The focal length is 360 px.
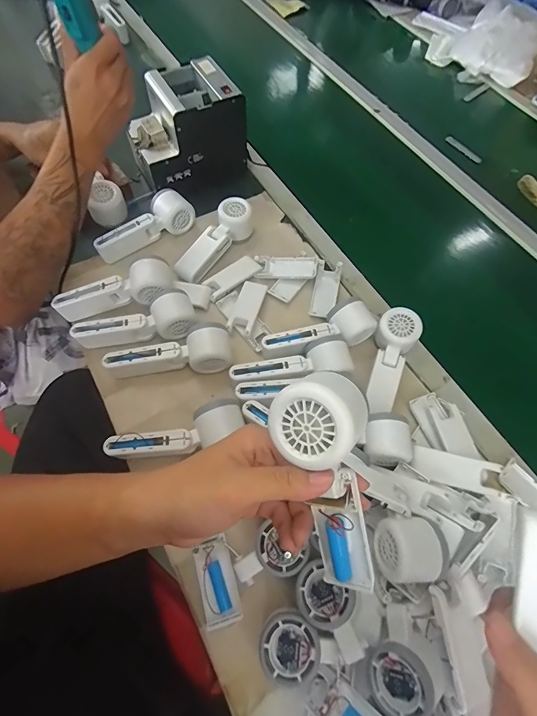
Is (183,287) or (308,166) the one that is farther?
(308,166)

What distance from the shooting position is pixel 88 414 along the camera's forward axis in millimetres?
569

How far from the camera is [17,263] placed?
17.81 inches

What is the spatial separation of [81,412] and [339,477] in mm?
468

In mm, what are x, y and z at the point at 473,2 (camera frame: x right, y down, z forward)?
(559, -971, 988)

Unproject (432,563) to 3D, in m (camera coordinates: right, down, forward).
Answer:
(0.157, 0.196, 0.346)

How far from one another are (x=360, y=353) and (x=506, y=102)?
2.807ft

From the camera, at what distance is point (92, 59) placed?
0.454m

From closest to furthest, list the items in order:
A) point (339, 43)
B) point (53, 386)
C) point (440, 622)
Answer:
point (440, 622), point (53, 386), point (339, 43)

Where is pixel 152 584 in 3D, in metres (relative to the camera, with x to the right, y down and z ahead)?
(-0.158, 0.309, 0.493)

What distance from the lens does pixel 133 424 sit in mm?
484

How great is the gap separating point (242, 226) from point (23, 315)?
1.161ft

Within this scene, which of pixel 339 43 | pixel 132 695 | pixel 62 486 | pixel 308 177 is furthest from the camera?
pixel 339 43

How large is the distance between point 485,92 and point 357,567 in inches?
45.39

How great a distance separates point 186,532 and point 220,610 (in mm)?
211

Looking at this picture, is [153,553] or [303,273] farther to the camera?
[303,273]

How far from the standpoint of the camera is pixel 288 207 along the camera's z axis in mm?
661

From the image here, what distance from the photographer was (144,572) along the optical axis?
1.624 ft

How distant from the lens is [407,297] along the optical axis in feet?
2.451

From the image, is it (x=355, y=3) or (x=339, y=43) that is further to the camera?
(x=339, y=43)

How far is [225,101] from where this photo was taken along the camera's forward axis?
57.4cm

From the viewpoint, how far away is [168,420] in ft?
1.560

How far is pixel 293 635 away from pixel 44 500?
0.857 feet
